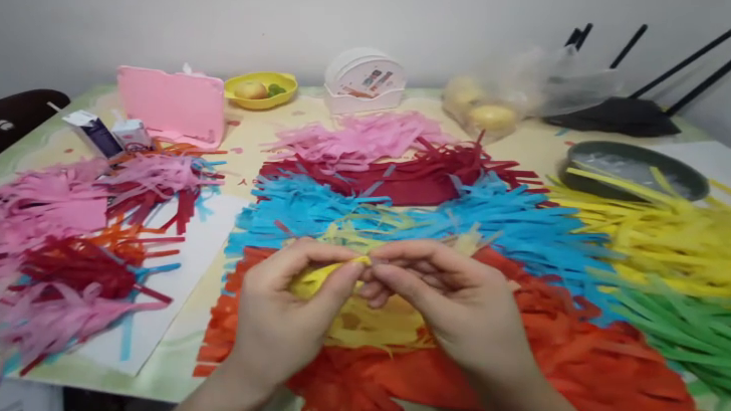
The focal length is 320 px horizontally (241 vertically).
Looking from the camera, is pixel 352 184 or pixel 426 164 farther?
pixel 426 164

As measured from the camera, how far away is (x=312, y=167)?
0.565 metres

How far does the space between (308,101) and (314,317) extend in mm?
679

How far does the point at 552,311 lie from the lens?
0.459 metres

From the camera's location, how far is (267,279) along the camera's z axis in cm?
21.7

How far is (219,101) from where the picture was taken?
20.36 inches

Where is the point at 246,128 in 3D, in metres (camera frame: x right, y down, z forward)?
(-0.258, -0.223, 0.651)

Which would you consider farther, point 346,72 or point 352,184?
point 346,72

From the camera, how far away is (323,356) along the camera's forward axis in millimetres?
378

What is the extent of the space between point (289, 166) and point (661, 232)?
1.755 feet

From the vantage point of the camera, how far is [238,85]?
25.96 inches

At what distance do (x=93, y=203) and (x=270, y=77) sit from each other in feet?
1.834

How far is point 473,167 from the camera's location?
581 millimetres

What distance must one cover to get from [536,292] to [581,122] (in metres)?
0.555

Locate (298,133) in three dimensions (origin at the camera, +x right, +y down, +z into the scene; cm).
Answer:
(-13.0, -18.8, 61.3)

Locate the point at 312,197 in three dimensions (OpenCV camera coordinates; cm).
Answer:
(-8.1, -1.5, 49.5)

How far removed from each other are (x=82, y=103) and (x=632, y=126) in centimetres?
131.7

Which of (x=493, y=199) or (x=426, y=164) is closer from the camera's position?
(x=493, y=199)

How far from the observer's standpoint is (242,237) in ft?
1.527

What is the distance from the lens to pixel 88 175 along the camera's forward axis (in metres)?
0.475

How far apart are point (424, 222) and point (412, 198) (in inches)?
1.98
